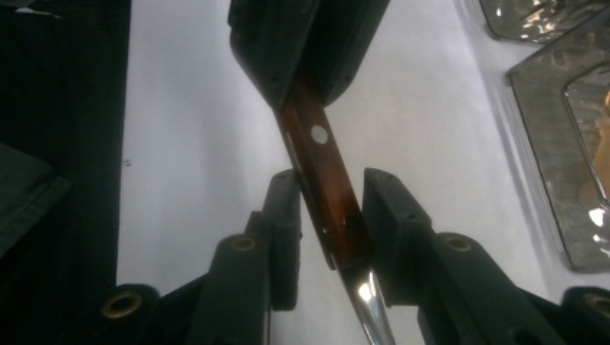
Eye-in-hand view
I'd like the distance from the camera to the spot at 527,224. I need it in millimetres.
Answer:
around 197 mm
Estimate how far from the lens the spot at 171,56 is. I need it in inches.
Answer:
around 5.8 in
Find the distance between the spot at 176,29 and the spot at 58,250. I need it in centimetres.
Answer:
around 13.0 cm
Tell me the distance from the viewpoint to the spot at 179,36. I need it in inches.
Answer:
around 6.0 in
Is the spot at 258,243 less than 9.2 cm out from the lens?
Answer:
yes
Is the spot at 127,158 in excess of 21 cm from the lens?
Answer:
no
